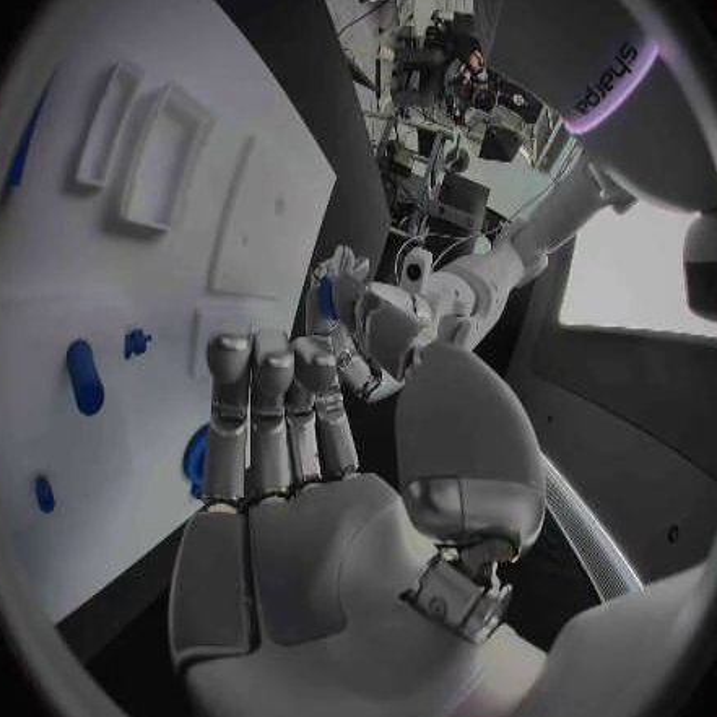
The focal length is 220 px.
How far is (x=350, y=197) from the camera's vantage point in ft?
1.138

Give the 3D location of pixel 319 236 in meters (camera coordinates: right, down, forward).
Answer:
(-0.059, -0.148, 0.308)

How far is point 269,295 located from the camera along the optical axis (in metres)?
0.241

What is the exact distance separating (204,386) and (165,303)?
0.285 feet

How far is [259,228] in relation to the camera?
7.15 inches

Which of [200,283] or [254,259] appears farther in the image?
[254,259]

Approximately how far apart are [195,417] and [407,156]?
60.17 inches

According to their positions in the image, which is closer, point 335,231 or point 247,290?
point 247,290

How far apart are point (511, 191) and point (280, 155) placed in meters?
3.313

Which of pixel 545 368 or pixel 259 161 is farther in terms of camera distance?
pixel 545 368

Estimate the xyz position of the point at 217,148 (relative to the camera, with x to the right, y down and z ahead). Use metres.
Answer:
(-0.105, -0.123, 0.112)

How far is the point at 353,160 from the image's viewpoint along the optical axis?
30.3 centimetres

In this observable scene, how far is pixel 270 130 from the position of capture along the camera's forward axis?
0.476 feet

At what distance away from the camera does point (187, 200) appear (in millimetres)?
111

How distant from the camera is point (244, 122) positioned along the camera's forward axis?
0.394 ft

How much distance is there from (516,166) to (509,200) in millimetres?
419

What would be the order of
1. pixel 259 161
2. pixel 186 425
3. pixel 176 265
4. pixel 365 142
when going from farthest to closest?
pixel 365 142
pixel 186 425
pixel 259 161
pixel 176 265

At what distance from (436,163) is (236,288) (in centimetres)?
142.6

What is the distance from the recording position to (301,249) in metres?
0.270

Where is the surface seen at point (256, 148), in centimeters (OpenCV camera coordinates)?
(-8.5, -13.8, 13.7)

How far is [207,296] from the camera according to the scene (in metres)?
0.161

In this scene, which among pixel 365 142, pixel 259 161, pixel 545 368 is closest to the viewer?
pixel 259 161

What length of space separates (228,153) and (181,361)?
14.4 centimetres
